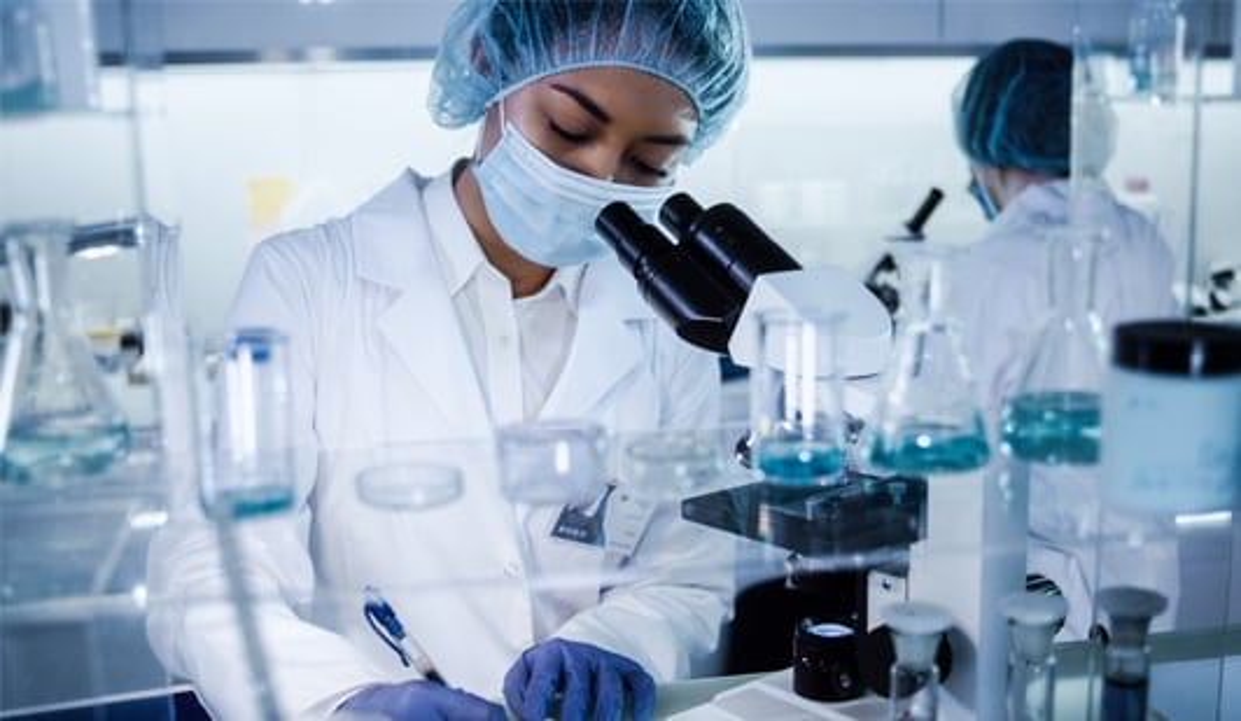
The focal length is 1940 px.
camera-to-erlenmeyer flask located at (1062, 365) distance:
114.3 centimetres
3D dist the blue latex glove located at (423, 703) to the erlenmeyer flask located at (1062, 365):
46.2 centimetres
